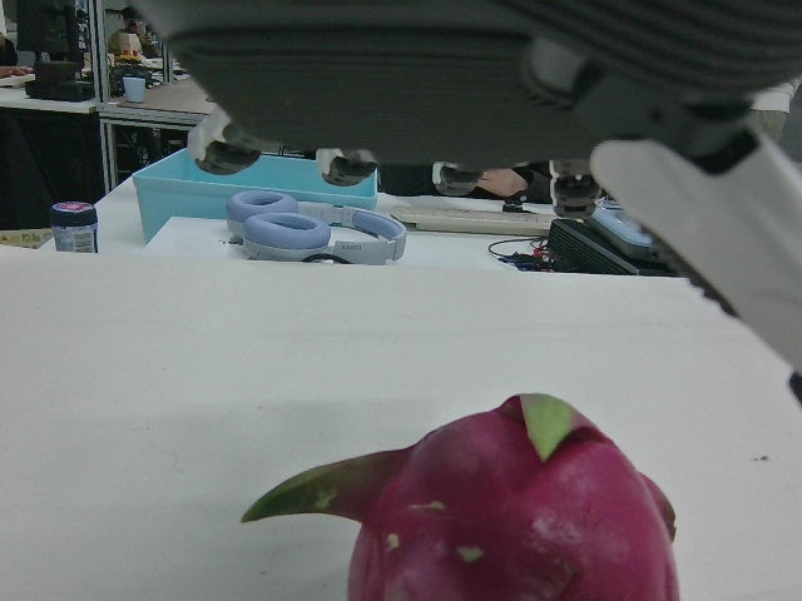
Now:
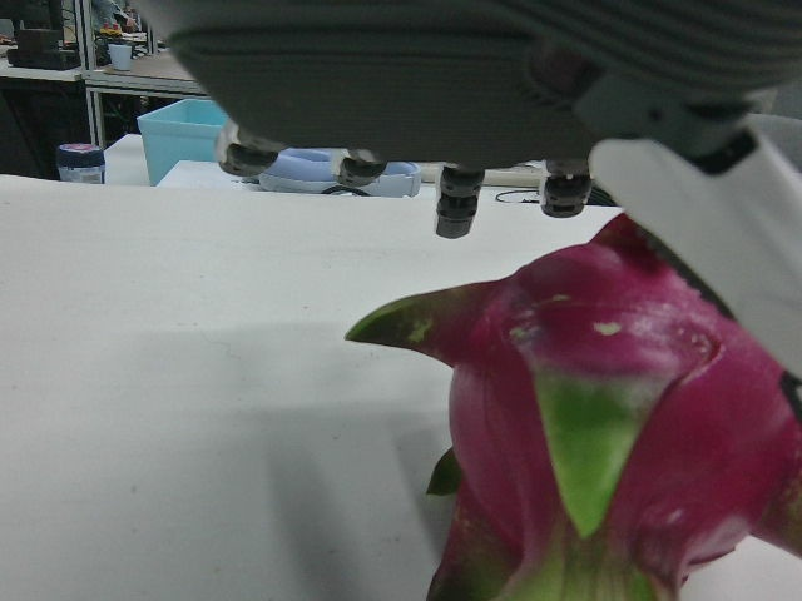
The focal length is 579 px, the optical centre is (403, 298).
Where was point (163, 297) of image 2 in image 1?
[121, 394]
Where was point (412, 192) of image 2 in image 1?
[396, 255]
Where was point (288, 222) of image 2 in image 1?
[262, 298]
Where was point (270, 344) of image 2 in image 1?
[216, 454]
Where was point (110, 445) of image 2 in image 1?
[37, 581]
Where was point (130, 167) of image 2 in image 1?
[129, 214]
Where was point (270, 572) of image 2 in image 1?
out of view
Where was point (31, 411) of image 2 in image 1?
out of view
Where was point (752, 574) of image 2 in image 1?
out of view
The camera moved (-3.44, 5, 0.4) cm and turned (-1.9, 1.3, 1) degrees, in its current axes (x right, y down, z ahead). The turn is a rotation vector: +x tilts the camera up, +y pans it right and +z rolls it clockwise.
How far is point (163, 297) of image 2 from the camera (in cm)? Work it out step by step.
In image 1: (121, 394)
Lens distortion: small
Without the rotation = (121, 394) rotated by (1.9, -1.3, -1) degrees = (108, 380)
Parallax in y = 380 - 297 = 83 px
Pixels from centre = 380 - 298 = 82 px
Depth = (focal length · move down - pixels from centre · move ahead) / parallax = (579 · 5 - 82 · 0.4) / 83 = (2895 - 32.8) / 83 = 2862.2 / 83 = 34.5 cm
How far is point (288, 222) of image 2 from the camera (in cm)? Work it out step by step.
In image 1: (262, 298)
Lens distortion: small
Without the rotation = (262, 298) rotated by (1.9, -1.3, -1) degrees = (248, 281)
Parallax in y = 281 - 222 = 59 px
Pixels from centre = 281 - 298 = -17 px
Depth = (focal length · move down - pixels from centre · move ahead) / parallax = (579 · 5 - (-17) · 0.4) / 59 = (2895 - (-6.8)) / 59 = 2901.8 / 59 = 49.2 cm
